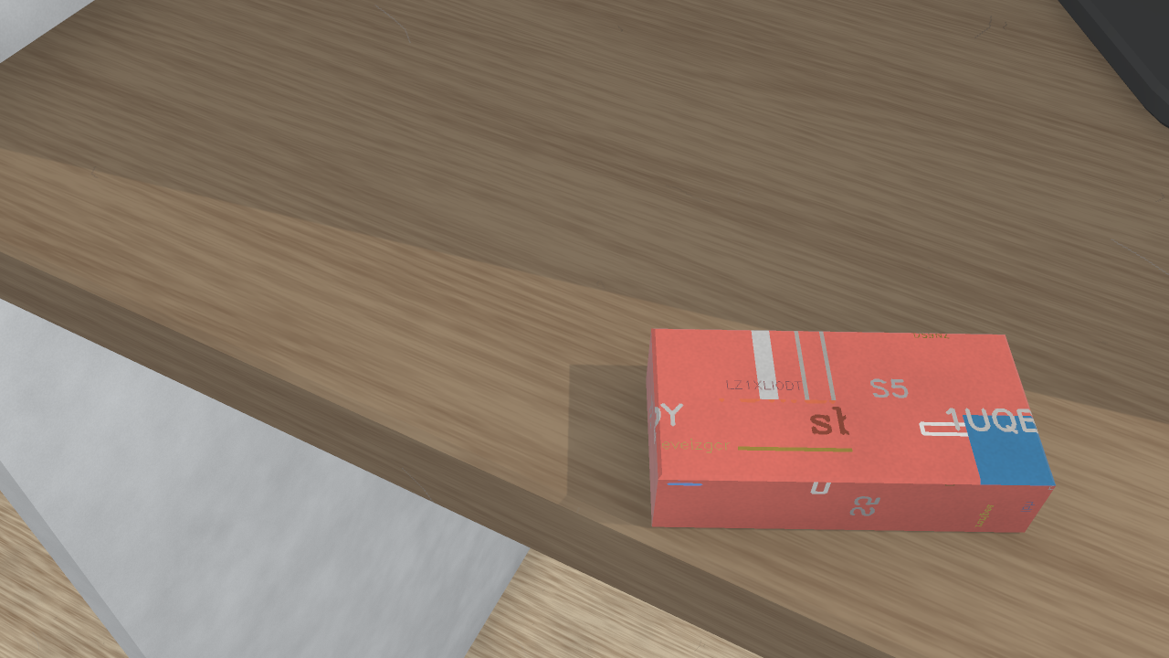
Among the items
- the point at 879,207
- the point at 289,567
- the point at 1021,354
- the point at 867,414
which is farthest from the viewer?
the point at 289,567

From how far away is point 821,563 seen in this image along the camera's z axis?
0.219m

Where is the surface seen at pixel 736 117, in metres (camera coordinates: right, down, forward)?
(0.046, -0.064, 0.316)

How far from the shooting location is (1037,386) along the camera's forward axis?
9.87 inches

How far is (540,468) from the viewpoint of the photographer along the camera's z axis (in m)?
0.233

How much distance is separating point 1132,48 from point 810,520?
208mm

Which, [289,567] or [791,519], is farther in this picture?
[289,567]

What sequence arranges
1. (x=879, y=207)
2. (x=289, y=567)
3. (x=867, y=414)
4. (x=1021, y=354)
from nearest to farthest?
(x=867, y=414), (x=1021, y=354), (x=879, y=207), (x=289, y=567)

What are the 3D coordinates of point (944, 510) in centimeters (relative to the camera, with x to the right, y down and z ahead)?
(7.5, 3.8, 21.7)

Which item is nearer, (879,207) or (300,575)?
(879,207)

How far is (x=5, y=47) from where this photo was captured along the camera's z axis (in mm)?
327

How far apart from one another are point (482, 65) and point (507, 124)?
0.031 m

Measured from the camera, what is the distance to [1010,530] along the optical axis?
0.223m

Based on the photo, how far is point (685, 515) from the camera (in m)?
0.219

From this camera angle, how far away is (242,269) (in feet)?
0.890

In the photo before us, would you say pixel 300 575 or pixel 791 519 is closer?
pixel 791 519

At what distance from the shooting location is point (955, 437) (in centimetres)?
21.6

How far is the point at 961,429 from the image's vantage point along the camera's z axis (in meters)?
0.217

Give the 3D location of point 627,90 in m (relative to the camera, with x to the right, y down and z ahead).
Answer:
(0.014, -0.074, 0.324)

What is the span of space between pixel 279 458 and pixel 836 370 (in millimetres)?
416

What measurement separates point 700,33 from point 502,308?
5.39 inches

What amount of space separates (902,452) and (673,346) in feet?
0.175

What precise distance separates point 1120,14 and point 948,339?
0.176 meters
